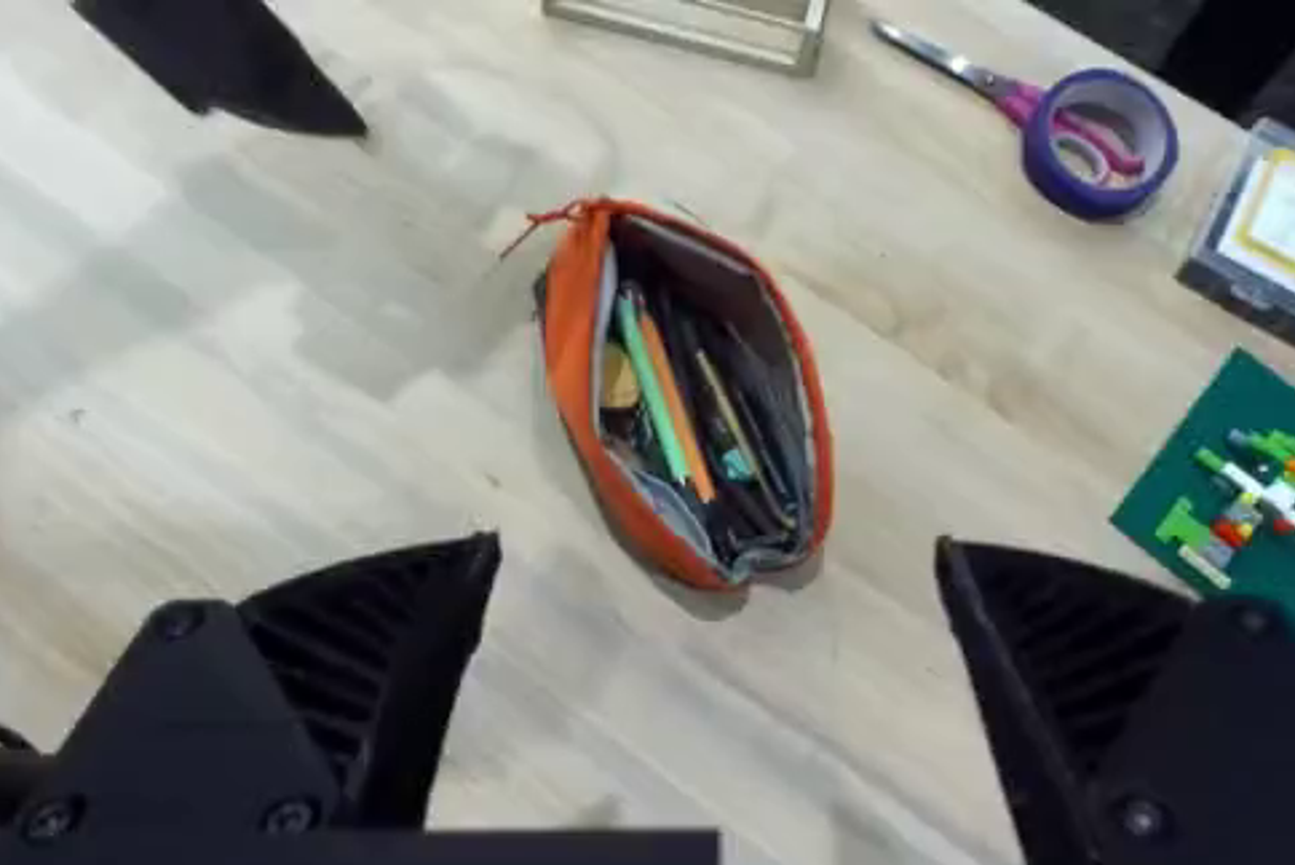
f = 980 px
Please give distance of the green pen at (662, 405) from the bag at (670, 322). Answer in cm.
5.4 centimetres
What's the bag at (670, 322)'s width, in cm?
12.2 centimetres
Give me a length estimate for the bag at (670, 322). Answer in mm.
204 millimetres
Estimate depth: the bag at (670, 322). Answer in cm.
54.1 centimetres
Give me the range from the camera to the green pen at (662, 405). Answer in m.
0.517 metres
